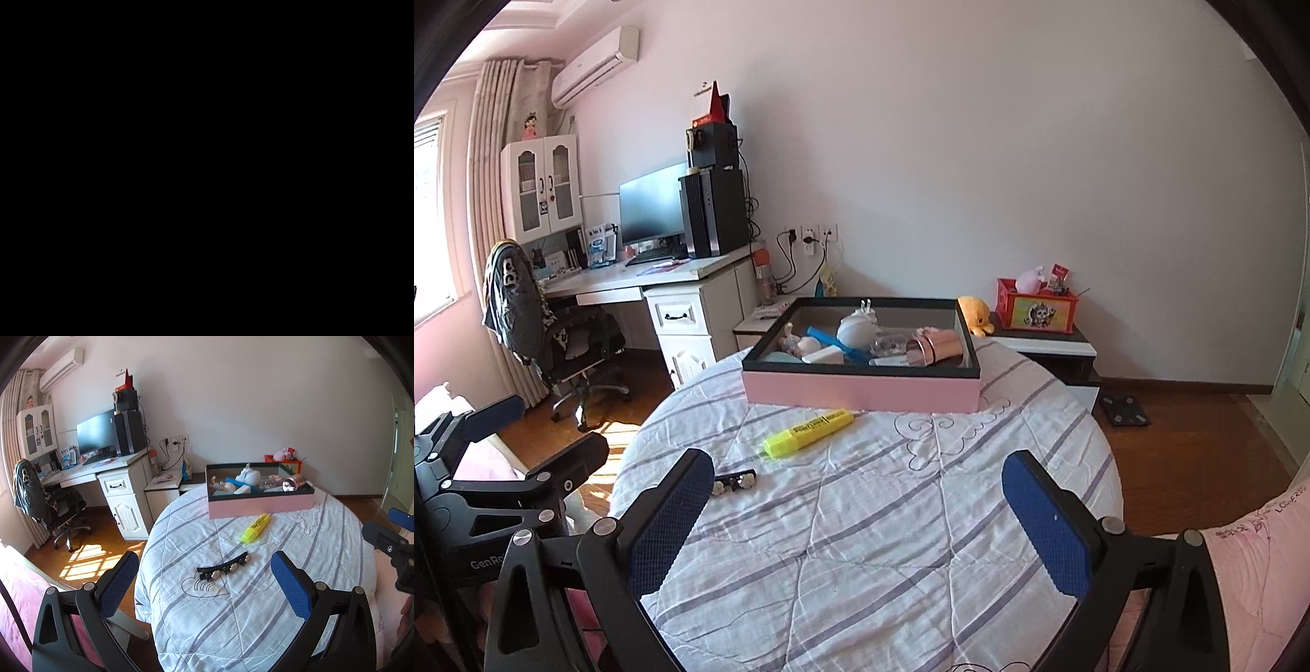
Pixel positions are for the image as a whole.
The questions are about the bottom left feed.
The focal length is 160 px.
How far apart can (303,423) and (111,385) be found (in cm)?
203.1

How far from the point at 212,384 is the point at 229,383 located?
15.9 centimetres

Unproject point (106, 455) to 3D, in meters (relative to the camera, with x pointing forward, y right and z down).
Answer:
(1.289, -0.949, -0.501)

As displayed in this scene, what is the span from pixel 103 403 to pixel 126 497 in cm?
113.2

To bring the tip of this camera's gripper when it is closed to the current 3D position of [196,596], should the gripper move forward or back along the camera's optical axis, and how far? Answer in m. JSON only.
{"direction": "forward", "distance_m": 0.074}

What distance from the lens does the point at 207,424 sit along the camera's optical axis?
1332 millimetres

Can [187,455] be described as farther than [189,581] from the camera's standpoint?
Yes

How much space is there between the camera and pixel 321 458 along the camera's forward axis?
141.1 cm

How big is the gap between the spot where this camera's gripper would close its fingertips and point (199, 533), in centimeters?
19.8

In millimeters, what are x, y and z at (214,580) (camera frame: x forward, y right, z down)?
(228, 16, 114)

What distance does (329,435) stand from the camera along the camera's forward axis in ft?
4.133

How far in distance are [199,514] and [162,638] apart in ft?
0.929

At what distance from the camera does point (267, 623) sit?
15.2 centimetres

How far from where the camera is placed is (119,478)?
103.5 cm

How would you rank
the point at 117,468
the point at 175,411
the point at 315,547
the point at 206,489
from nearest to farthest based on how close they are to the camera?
the point at 315,547, the point at 206,489, the point at 117,468, the point at 175,411

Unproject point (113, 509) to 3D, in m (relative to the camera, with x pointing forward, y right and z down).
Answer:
(1.187, -0.763, 0.029)

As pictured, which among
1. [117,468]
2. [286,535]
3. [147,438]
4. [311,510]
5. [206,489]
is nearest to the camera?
[286,535]

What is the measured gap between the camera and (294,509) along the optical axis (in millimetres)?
364

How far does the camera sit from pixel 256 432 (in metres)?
1.346

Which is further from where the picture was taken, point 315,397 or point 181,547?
point 315,397

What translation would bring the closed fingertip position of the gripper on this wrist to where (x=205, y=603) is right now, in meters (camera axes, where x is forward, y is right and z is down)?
(0.063, 0.003, 0.101)

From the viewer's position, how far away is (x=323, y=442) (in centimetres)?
131.6

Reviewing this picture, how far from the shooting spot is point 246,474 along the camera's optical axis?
0.419 meters

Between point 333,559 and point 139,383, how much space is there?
1.788 metres

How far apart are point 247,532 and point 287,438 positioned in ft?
4.896

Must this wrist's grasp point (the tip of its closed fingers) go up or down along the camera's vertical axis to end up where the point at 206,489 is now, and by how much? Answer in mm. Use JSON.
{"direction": "up", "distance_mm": 89}

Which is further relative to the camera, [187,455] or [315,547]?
[187,455]
